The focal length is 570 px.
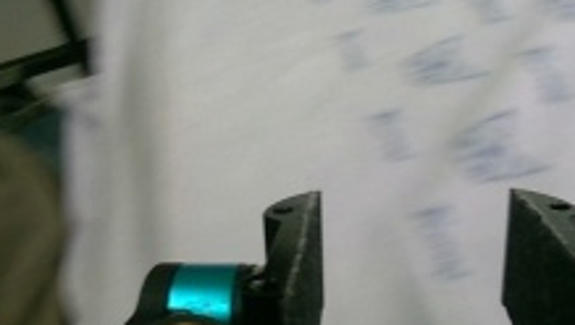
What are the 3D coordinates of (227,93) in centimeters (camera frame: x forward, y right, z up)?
(25.1, -2.5, 2.9)

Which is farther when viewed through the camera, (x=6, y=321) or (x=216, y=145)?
(x=6, y=321)

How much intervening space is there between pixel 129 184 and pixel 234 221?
5.3 centimetres

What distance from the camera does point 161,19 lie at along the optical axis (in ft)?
1.003

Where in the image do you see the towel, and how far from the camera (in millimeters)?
(418, 61), 233 millimeters

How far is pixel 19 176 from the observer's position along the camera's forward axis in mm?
355

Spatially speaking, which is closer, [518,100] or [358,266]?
[358,266]

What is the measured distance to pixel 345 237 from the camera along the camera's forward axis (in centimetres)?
18.4

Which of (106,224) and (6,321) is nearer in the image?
(106,224)

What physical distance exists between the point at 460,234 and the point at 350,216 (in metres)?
0.037

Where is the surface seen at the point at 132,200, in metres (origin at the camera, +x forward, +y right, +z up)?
(0.224, -0.058, -0.015)

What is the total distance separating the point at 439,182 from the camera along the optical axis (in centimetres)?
18.9

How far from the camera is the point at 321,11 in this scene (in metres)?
0.275

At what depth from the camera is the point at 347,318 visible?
0.538ft

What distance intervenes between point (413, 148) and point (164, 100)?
11.5 cm

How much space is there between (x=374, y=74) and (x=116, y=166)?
111 millimetres

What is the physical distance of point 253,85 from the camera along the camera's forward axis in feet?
0.819

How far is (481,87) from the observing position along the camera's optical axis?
214 mm
